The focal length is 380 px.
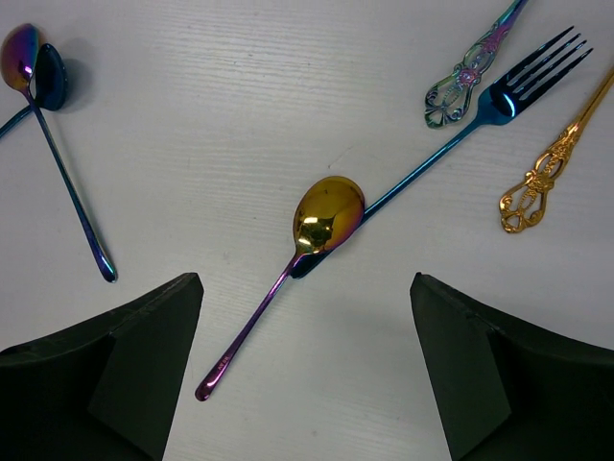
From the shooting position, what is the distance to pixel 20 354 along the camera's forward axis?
7.0 cm

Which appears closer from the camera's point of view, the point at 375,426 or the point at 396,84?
the point at 396,84

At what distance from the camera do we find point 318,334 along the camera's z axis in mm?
268

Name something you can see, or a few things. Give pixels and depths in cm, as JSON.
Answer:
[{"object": "purple handle", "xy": [256, 317], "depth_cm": 27.1}, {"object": "ornate gold handle", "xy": [539, 184], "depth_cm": 22.1}, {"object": "ornate iridescent handle", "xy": [468, 69], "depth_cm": 21.7}]

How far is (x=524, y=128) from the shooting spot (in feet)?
0.72

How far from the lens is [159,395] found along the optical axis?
11.0 cm

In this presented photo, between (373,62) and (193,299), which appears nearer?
(193,299)

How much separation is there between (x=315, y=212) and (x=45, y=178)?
0.23 metres

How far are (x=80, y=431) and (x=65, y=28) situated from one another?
308mm

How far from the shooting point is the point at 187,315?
135 millimetres

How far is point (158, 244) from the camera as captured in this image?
0.939ft

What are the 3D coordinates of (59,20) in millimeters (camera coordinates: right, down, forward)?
(-181, -155, 278)

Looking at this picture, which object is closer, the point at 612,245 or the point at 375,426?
the point at 612,245

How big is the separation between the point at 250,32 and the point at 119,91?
10.8cm

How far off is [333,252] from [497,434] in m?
0.18

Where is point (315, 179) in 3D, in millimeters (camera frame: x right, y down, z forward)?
(8, -33, 252)

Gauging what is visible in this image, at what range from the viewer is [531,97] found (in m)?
0.21

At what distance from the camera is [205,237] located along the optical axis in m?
0.28
